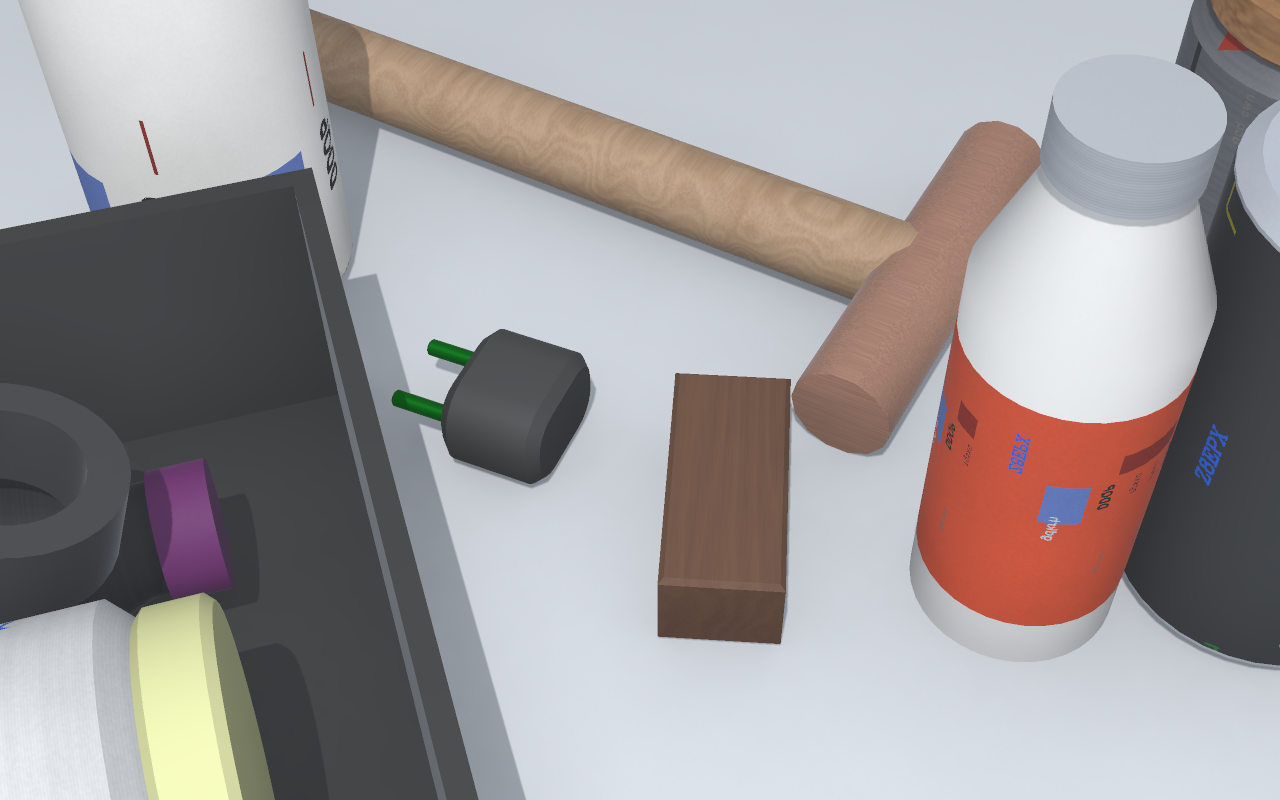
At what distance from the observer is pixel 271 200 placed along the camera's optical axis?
0.38m

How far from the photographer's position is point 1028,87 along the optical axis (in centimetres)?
52.2

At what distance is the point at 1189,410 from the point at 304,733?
0.20 metres

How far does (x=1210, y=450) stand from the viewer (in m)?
0.34

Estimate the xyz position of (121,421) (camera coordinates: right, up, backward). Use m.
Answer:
(-0.130, -0.005, -0.420)

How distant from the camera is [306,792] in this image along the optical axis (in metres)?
0.36

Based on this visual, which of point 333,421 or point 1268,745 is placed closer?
point 1268,745

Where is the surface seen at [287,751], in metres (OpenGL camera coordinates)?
(-0.077, -0.077, -0.367)

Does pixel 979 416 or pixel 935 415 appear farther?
pixel 935 415

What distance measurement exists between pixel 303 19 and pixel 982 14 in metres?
0.24

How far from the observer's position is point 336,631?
15.27 inches

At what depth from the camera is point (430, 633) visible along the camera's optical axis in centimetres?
30.2

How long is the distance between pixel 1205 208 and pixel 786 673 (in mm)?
157

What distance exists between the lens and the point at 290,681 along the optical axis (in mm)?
379

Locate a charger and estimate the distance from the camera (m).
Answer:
(508, 403), 0.405 m

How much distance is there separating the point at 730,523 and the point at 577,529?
4.6 centimetres

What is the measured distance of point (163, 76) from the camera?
0.38 m

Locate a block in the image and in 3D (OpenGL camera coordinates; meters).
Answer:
(725, 510), at (0.020, -0.025, -0.385)
